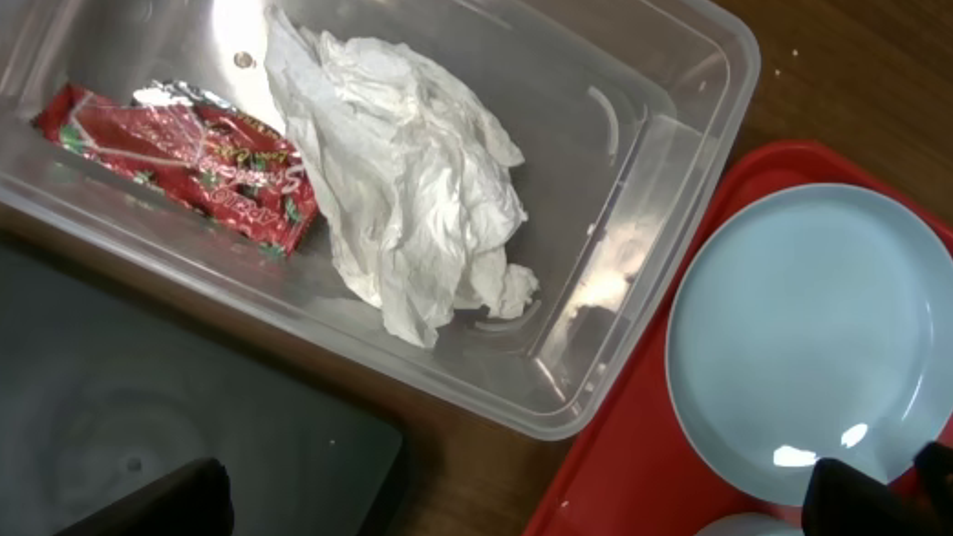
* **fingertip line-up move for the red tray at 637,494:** 6.8 cm to the right; 19.5 cm down.
